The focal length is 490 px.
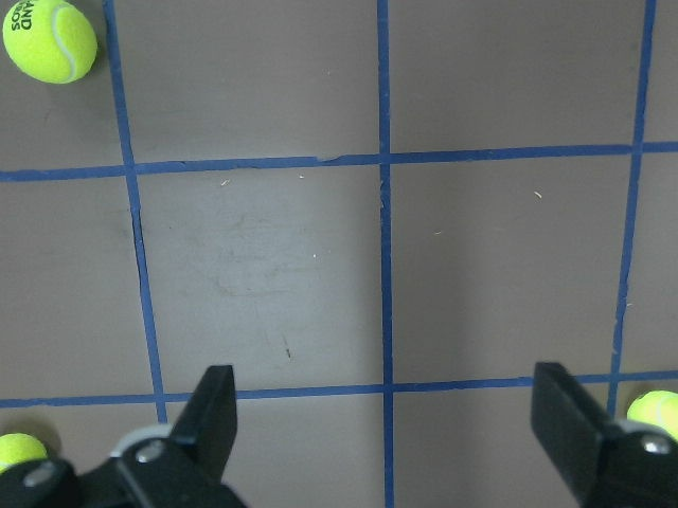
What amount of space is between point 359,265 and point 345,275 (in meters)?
0.017

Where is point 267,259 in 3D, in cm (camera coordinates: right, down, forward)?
(-7.3, 0.4, 48.6)

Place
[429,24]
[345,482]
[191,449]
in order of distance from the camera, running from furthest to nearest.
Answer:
[345,482] > [429,24] > [191,449]

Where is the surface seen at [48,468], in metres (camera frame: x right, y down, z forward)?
(-0.057, 0.042, 0.096)

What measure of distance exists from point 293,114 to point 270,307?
190mm

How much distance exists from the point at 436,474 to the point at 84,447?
15.02 inches

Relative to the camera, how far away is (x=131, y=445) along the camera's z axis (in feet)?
0.339

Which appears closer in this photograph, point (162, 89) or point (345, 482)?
point (162, 89)

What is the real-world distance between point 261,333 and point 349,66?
27.4 cm

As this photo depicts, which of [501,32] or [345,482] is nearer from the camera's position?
[501,32]

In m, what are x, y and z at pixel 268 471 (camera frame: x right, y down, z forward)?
(-0.079, 0.235, 0.534)

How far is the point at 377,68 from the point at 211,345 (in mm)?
317

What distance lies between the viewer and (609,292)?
1.621 feet

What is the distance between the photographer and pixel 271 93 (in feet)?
1.486

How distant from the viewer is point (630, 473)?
9.5cm

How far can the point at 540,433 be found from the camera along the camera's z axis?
0.135 meters

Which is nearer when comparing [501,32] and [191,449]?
[191,449]

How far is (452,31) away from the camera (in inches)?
17.52

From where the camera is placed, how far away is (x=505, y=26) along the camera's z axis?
445 mm

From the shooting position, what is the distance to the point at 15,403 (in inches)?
20.19

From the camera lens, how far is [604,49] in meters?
0.451

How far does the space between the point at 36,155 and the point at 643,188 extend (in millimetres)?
581

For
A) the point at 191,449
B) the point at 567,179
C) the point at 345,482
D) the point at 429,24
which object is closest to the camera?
the point at 191,449
